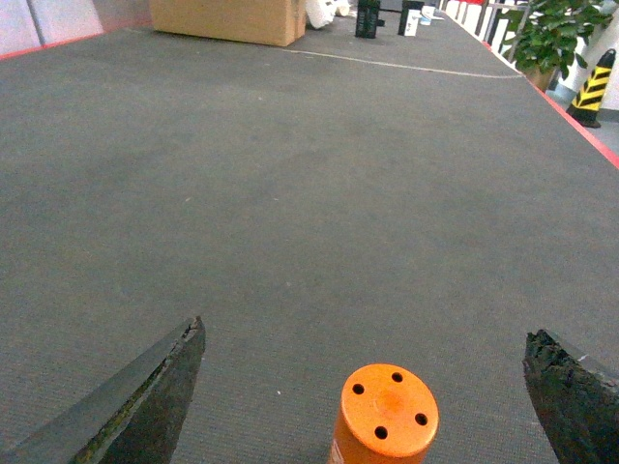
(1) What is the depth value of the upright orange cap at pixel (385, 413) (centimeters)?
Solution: 17.1 cm
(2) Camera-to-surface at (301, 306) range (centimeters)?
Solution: 32.4 cm
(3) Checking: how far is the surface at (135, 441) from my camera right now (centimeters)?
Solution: 7.1 cm
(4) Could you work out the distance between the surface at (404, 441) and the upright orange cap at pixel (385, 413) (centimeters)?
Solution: 1.4 cm
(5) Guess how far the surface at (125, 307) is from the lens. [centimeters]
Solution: 30.9 cm
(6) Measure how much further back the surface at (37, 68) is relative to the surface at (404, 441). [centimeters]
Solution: 69.2 cm
